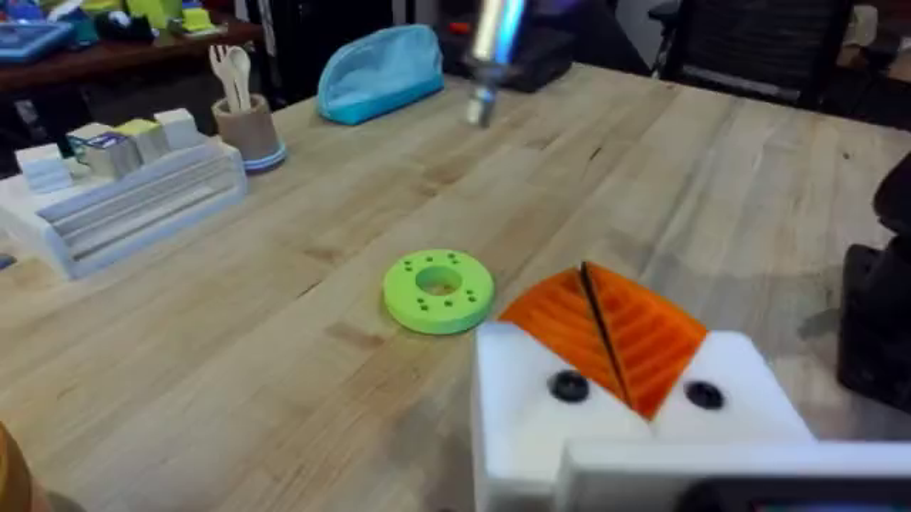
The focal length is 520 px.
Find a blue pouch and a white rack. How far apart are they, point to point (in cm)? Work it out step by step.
Blue pouch: pixel (377, 68), depth: about 71.3 cm
White rack: pixel (121, 199), depth: about 46.5 cm
Gap in the image plane: about 28.6 cm
Depth gap = 71.3 - 46.5 = 24.8 cm
Distance = sqrt(gap in the image plane^2 + depth gap^2) = sqrt(28.6^2 + 24.8^2) = 37.9 cm
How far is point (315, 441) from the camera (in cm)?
32.0
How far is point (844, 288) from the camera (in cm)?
44.7
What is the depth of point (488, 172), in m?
0.60
